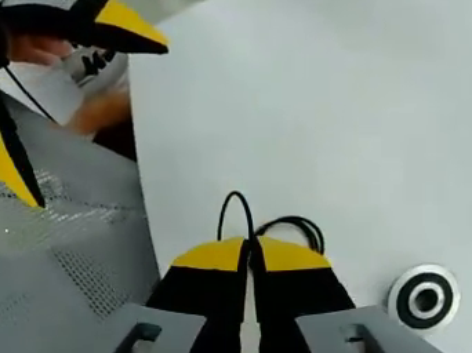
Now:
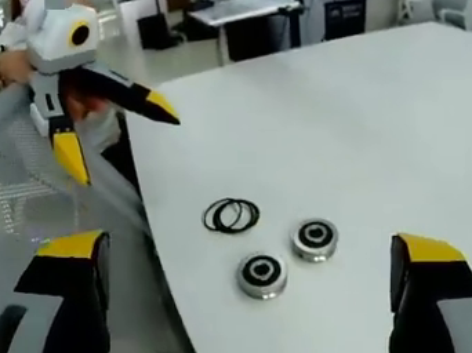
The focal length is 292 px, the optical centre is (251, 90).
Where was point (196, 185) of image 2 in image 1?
[218, 191]
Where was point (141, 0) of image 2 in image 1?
out of view
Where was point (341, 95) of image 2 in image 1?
[419, 7]
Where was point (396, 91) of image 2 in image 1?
out of view
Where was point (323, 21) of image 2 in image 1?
out of view
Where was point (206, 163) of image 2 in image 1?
[232, 145]
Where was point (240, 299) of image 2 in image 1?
out of view
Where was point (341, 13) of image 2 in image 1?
out of view
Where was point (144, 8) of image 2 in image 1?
out of view
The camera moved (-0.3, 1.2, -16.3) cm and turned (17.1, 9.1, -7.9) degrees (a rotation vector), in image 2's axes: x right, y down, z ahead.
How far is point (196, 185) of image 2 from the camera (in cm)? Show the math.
In image 1: (218, 191)
Lens distortion: small
With the camera's turn undone = (218, 191) rotated by (-17.1, -9.1, 7.9) degrees = (136, 299)
Disparity in y = 299 - 185 = 114 px
Pixels from centre = 299 - 90 = 209 px
Depth = (focal length * move down - pixels from centre * move ahead) / disparity = (292 * 1.2 - 209 * (-16.3)) / 114 = (350.4 - (-3406.7)) / 114 = 3757.1 / 114 = 33.0 cm
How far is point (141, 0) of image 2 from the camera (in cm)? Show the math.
In image 1: out of view, so can't triangulate
Depth by eye ≈ 357.5 cm
